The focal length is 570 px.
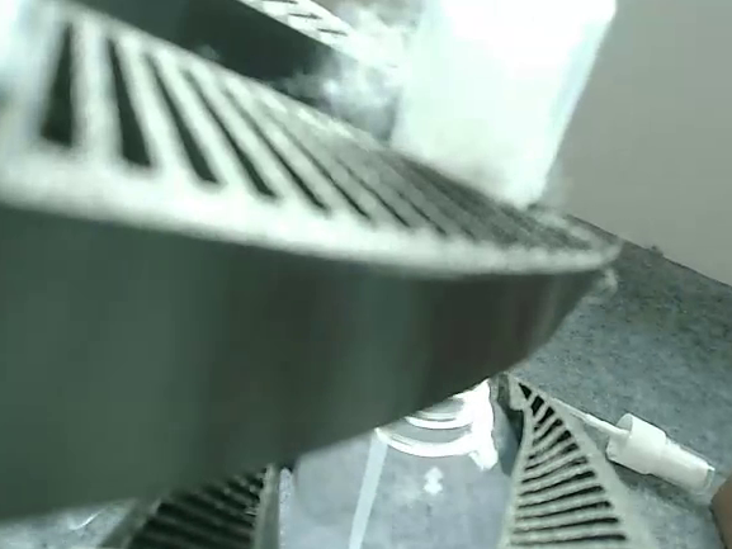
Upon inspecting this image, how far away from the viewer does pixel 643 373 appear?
1.046ft

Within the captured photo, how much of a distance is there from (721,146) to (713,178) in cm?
2.2

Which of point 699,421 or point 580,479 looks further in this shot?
point 699,421

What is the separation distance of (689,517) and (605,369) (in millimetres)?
87

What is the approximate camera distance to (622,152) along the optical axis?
0.42m

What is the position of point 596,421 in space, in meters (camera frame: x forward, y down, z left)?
(0.269, 0.070, -0.110)

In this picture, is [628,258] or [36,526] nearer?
[36,526]

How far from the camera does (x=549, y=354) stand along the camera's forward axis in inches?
12.44

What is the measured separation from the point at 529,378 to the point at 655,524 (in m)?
0.09

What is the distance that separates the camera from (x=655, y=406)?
0.982 feet

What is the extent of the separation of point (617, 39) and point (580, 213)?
0.422 ft

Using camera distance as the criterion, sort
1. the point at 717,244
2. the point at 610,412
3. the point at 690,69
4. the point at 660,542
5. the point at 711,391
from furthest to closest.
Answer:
the point at 717,244, the point at 690,69, the point at 711,391, the point at 610,412, the point at 660,542

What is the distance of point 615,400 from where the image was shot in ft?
0.98

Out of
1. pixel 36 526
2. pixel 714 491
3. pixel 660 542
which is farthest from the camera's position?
pixel 714 491

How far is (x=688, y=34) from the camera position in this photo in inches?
14.37

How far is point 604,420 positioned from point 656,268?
0.576 feet

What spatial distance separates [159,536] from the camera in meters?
0.08

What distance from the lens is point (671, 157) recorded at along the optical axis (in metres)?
0.40

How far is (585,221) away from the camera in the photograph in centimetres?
45.2

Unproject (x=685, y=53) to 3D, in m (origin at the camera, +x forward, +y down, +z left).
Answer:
(0.370, -0.145, -0.209)

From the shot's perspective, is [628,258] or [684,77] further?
[628,258]

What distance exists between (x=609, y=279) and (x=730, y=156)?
0.12 meters

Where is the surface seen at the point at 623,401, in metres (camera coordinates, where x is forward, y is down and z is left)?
(0.298, 0.067, -0.136)
